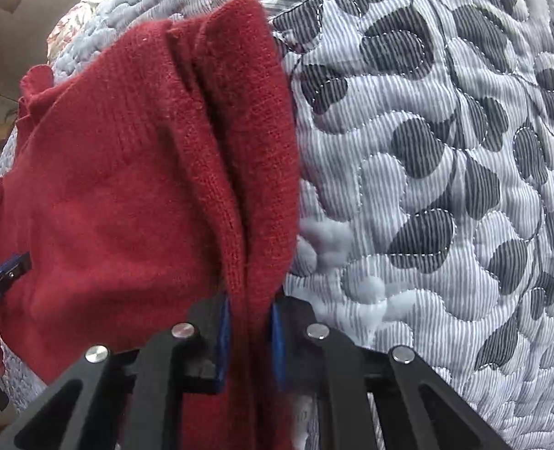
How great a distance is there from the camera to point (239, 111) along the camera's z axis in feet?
0.311

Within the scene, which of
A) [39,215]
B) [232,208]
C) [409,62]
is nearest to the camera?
[409,62]

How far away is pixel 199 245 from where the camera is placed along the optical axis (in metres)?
0.121

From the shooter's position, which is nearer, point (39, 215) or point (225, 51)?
point (225, 51)

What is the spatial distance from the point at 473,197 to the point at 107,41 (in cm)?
22.6

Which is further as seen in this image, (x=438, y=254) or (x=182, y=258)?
(x=182, y=258)

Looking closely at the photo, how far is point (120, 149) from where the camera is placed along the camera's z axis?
0.127 metres

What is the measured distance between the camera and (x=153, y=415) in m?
0.048

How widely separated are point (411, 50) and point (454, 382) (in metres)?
0.129

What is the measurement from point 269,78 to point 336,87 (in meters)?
0.024

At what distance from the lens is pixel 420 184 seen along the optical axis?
0.086 m

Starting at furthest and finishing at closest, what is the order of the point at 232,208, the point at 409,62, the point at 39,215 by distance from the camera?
the point at 39,215 > the point at 232,208 > the point at 409,62

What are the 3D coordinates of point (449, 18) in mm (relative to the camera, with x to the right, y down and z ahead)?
(66, -73, 67)

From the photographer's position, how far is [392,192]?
3.54 inches

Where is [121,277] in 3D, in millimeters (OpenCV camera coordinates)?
(-84, 30, 135)

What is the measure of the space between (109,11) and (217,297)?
0.702ft

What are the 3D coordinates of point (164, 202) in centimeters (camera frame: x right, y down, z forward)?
(-5.3, -1.0, 12.4)

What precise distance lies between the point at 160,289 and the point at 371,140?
0.114 metres

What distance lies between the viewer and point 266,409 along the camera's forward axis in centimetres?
11.5

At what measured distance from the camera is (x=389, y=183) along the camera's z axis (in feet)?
0.292

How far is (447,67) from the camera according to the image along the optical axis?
73 millimetres

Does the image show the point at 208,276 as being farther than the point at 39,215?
No

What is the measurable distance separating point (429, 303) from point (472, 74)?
0.085 metres
